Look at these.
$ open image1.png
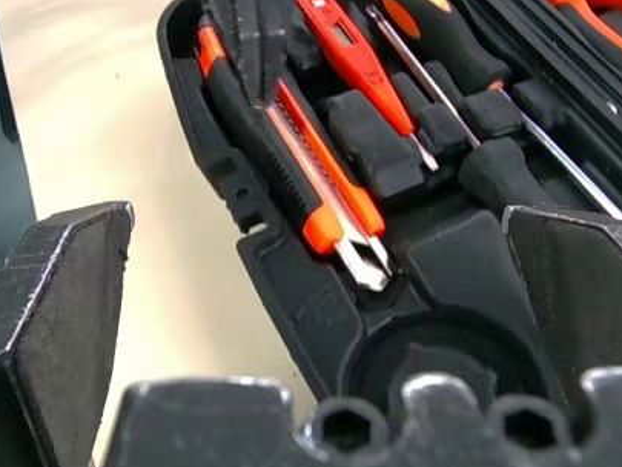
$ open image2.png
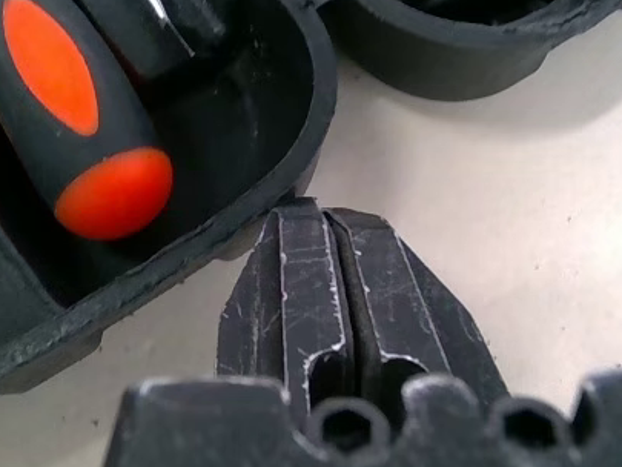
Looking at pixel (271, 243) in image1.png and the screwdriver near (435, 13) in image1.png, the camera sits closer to pixel (271, 243) in image1.png.
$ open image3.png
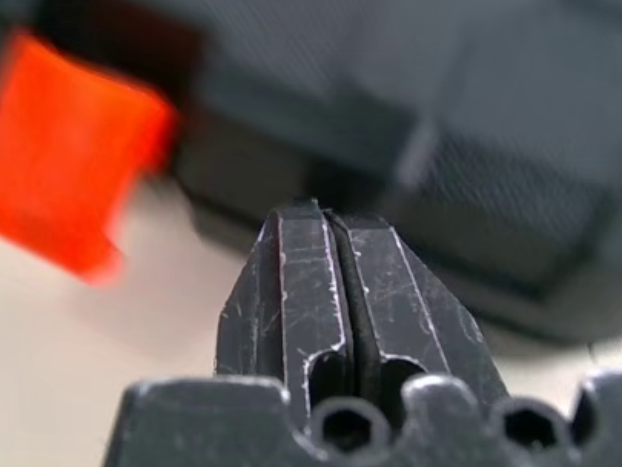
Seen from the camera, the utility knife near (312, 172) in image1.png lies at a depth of 22.1 centimetres.
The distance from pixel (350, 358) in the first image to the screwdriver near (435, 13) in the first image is 15.8 centimetres.
